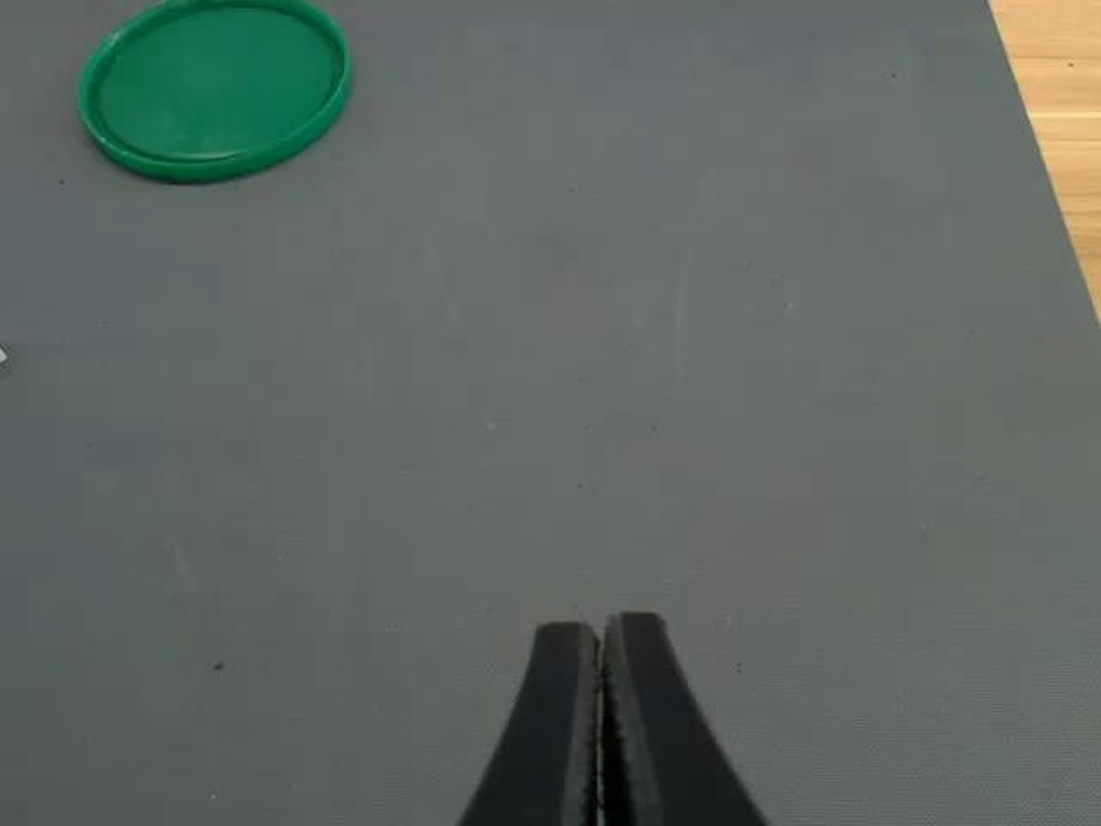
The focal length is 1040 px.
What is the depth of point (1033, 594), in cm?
24.6
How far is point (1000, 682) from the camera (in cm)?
23.5
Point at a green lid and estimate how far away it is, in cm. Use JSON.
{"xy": [203, 90], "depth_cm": 34.7}
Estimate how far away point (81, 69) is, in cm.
35.8
